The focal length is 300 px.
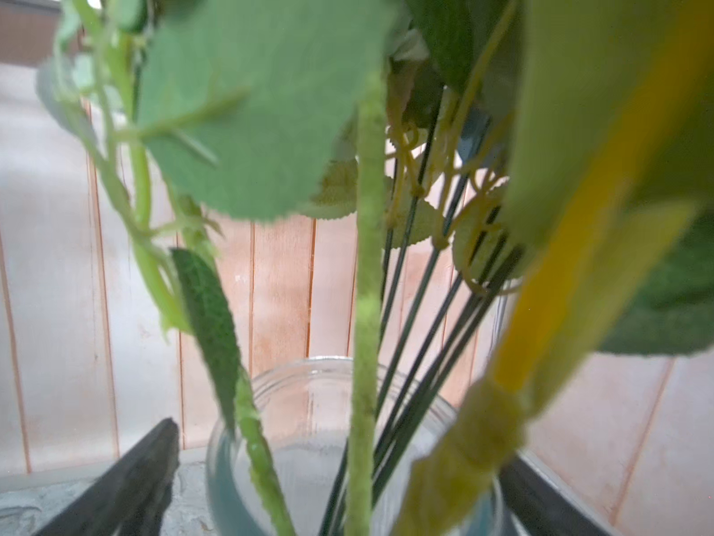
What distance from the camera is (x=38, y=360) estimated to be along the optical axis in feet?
0.791

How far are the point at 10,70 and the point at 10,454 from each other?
0.327m

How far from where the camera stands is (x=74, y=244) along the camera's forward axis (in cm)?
23.6

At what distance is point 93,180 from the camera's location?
0.233 metres

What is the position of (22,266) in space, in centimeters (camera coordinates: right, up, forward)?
(-29.4, 0.1, 22.3)

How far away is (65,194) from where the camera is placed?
0.226 meters

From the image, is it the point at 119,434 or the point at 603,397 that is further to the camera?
the point at 603,397

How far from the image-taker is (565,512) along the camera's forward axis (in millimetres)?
68

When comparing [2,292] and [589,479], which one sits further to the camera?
[589,479]

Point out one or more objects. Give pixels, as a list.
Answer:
- clear round glass jar (306,404)
- green flower stems (364,324)

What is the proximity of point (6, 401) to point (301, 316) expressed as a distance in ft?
0.946

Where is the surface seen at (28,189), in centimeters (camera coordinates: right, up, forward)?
(-27.9, 6.3, 21.5)

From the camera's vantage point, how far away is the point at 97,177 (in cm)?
23.3

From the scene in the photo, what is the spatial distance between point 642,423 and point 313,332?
340mm

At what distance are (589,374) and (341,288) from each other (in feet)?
0.971

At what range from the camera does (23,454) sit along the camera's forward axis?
0.249m

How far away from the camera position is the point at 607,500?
36.7cm
